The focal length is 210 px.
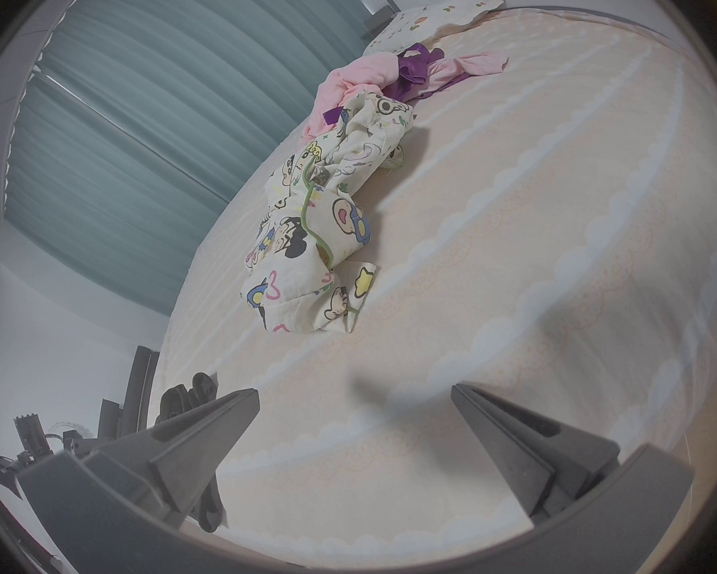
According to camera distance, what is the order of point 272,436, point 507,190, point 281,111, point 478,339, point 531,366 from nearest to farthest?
point 531,366
point 478,339
point 507,190
point 272,436
point 281,111

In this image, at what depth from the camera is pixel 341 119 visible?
18.6 centimetres

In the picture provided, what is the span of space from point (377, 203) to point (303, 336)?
142 millimetres

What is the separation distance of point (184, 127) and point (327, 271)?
170.2 cm

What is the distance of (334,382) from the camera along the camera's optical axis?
0.450 feet

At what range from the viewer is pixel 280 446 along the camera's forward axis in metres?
0.136

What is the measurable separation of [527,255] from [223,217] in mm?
1248

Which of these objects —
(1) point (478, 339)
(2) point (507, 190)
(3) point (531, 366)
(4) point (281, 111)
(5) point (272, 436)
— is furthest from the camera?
(4) point (281, 111)

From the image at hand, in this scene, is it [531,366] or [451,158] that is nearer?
[531,366]

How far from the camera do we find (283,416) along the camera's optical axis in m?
0.149

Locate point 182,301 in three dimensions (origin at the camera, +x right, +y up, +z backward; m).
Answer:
(-0.751, -0.063, -0.731)

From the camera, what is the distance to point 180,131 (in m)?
0.904

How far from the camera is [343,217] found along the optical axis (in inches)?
5.82

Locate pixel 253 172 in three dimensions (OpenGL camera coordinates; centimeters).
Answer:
(-74.7, 82.9, -129.8)

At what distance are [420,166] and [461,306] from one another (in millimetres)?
147

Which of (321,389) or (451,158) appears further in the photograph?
(451,158)

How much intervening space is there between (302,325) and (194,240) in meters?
1.957

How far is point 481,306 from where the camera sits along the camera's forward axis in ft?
0.340

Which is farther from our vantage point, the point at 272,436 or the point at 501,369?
the point at 272,436

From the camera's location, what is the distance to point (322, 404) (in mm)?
134

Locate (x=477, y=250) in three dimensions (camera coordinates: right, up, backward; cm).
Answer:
(7.3, 2.2, -11.8)

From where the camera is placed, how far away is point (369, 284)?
155 mm

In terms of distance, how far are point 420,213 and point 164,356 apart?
38.44 inches
